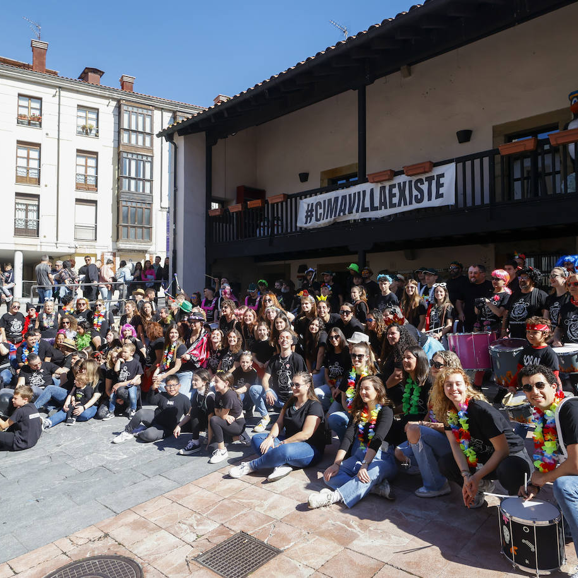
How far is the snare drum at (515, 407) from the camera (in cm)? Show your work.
Edges: (510, 392), (526, 423)
Real size ~ 30.4 cm
Apparent size = sqrt((526 - 510)**2 + (423 - 392)**2) = 35 px
Focal length ~ 460 px
Distance = focal length * real size / apparent size = 460 * 30.4 / 35 = 399.5 cm
